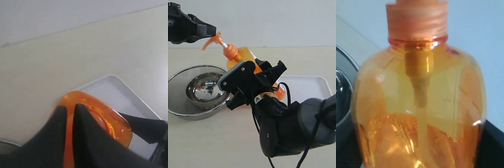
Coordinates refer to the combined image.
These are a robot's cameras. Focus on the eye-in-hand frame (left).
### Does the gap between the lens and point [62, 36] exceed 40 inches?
no

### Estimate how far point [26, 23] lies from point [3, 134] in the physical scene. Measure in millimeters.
294

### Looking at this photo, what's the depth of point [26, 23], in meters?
0.499

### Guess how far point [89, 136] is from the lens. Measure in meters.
0.079

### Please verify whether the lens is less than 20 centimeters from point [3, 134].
no

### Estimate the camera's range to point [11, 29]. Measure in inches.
19.0

